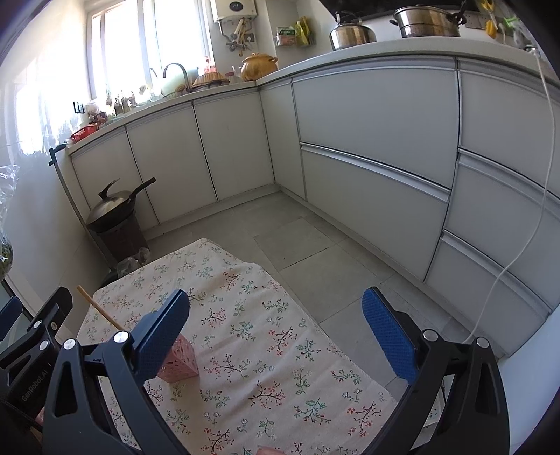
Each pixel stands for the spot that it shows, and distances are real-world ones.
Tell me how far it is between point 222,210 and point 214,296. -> Roughly 39.3 inches in a straight line.
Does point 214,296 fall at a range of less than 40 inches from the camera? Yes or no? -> yes
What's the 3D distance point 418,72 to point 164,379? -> Roughly 32.7 inches.
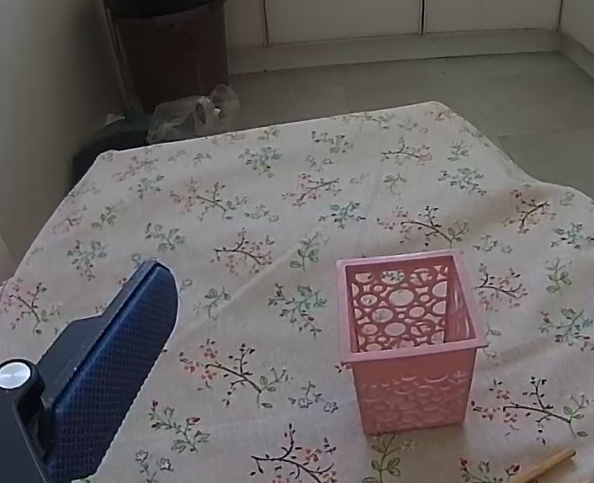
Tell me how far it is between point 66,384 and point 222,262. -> Roughly 15.1 inches in a straight line.
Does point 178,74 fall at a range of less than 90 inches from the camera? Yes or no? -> yes
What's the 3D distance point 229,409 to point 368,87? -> Roughly 40.7 inches.
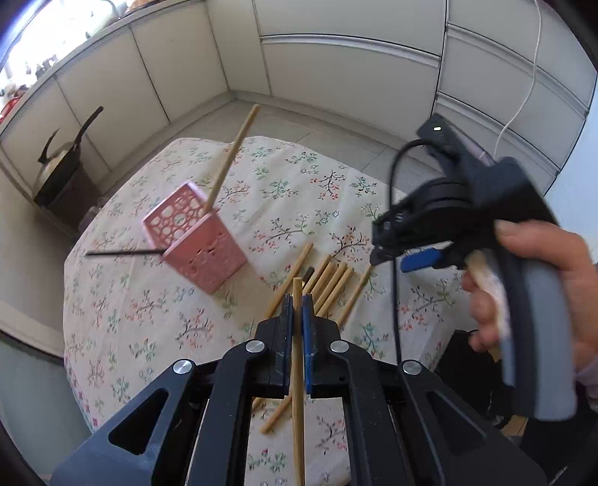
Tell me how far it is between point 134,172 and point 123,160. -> Roughly 4.0 inches in a straight line.
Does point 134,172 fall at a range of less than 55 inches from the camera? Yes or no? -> yes
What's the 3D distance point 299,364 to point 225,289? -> Roughly 7.1 inches.
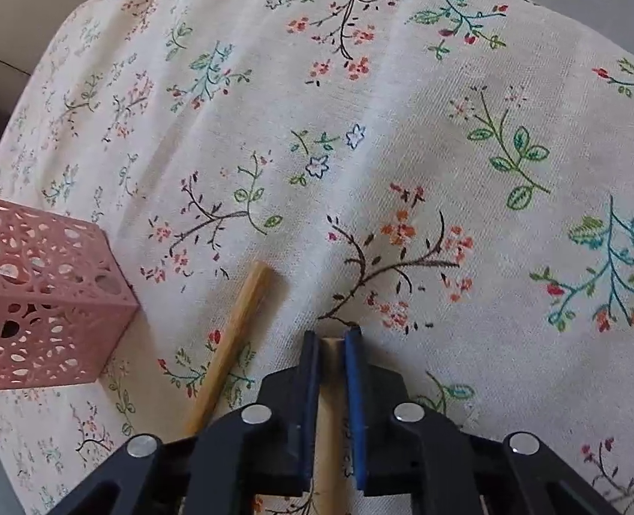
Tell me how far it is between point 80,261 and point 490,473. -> Roughly 7.4 inches in a straight line.
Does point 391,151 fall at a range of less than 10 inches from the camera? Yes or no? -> yes
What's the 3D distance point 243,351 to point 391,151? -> Roughly 3.7 inches.
